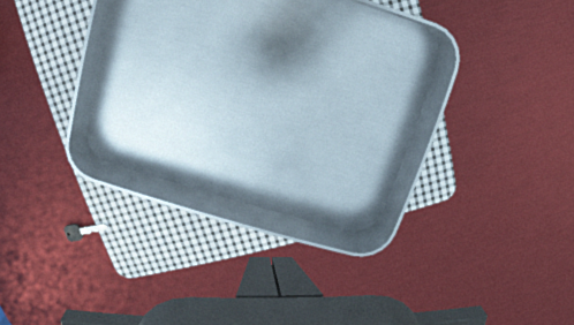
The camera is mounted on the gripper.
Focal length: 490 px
Prompt: In this picture, how far from the camera is the tray near x=256, y=97?
a) 43.9 cm
b) 79.0 cm
Response: a)

Prompt: I want to know how far the key near x=81, y=231 is from the camera.
a) 48.1 cm
b) 22.1 cm
Response: a)

Prompt: What's the depth of pixel x=293, y=179 in this frame?
a) 22.2 cm
b) 5.1 cm
c) 46.6 cm
d) 10.6 cm
Response: c)

Prompt: What's the camera's distance to pixel x=332, y=51?
a) 27.7 cm
b) 42.7 cm
c) 18.0 cm
Response: b)

Prompt: How far does the camera sit from pixel x=196, y=254?
a) 23.2 cm
b) 105.2 cm
c) 49.4 cm
Response: c)

Prompt: Find out if pixel x=446, y=46 is farther than 20 cm from the camera
a) Yes
b) No
Response: a)

